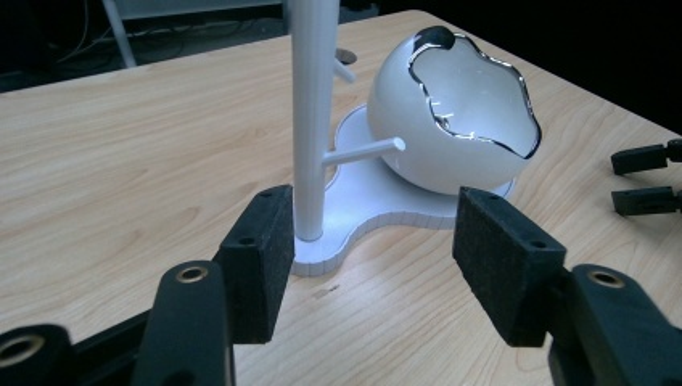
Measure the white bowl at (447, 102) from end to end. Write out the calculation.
Real size ≈ 11.9 cm
Edge pixels: (380, 72), (524, 165)
Apparent size = √((524 - 380)² + (165 - 72)²) = 171 px
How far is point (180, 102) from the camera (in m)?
0.361
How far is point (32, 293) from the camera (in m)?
0.211
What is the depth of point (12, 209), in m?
0.251
